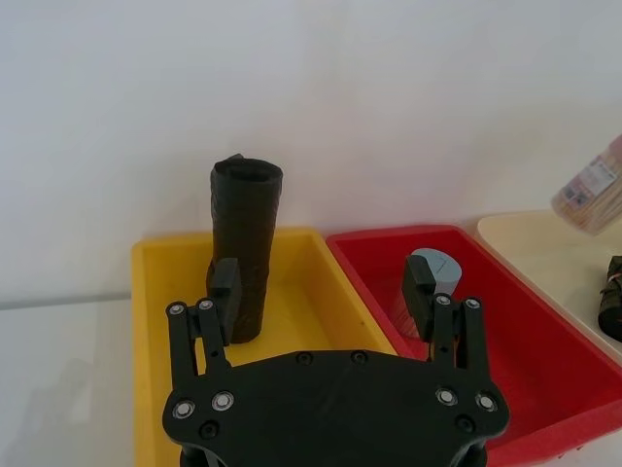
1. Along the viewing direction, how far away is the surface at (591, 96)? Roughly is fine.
The depth is 43 cm.
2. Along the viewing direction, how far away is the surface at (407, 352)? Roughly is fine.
The depth is 30 cm.
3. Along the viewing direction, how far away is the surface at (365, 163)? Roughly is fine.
The depth is 40 cm.
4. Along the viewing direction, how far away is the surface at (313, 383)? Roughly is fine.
The depth is 11 cm.
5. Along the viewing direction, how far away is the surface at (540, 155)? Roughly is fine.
The depth is 47 cm.
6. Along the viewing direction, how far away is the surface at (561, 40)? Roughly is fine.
The depth is 38 cm.
